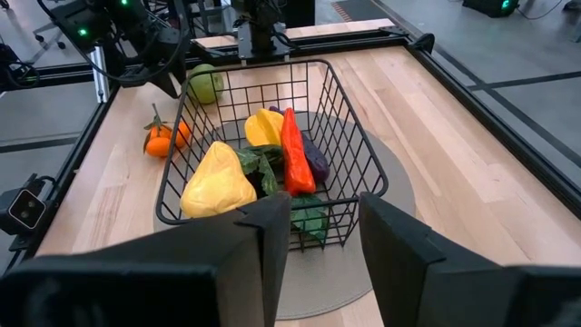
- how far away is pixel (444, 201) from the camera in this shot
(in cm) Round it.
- Approx. 41 cm.
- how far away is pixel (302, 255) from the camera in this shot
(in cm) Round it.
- Approx. 35 cm.
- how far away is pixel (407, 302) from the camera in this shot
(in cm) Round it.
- Approx. 6 cm.
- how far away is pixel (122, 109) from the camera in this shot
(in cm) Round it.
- Approx. 63 cm.
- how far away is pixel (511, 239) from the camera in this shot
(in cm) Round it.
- Approx. 36 cm.
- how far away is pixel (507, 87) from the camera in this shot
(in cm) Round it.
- Approx. 214 cm.
